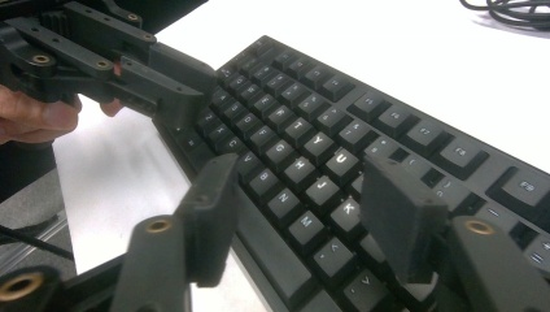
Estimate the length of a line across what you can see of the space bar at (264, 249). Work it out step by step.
True span: about 1.5 cm
Edges: (255, 256), (280, 238)
Apparent span = sqrt((280 - 255)^2 + (256 - 238)^2) = 31 px
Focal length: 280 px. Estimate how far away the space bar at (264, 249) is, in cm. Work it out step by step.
Depth = focal length * true span / apparent span = 280 * 1.5 / 31 = 13.5 cm
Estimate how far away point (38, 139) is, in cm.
19.9
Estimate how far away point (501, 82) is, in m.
0.178
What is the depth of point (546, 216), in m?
0.110
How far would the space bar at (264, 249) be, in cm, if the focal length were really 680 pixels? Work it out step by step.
Depth = focal length * true span / apparent span = 680 * 1.5 / 31 = 32.9 cm
